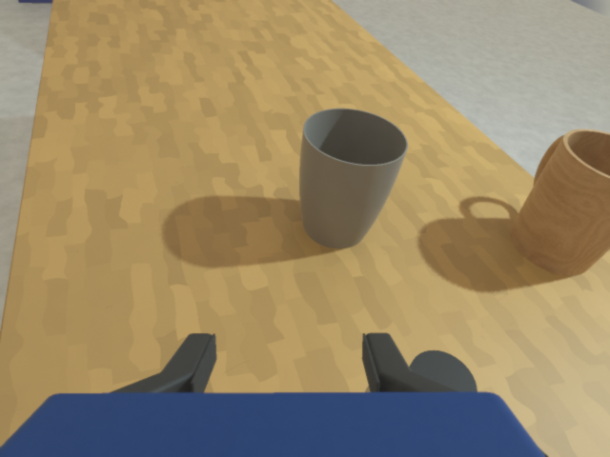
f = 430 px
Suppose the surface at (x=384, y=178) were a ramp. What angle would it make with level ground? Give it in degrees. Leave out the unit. 88
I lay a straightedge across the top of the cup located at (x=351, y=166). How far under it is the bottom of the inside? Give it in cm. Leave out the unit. 10.9
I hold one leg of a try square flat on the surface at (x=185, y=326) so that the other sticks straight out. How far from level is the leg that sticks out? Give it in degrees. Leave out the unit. 90
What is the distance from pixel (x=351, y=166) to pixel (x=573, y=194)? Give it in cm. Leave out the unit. 21.5
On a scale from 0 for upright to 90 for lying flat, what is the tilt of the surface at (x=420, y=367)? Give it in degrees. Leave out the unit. 90
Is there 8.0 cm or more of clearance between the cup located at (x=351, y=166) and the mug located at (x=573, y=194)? yes
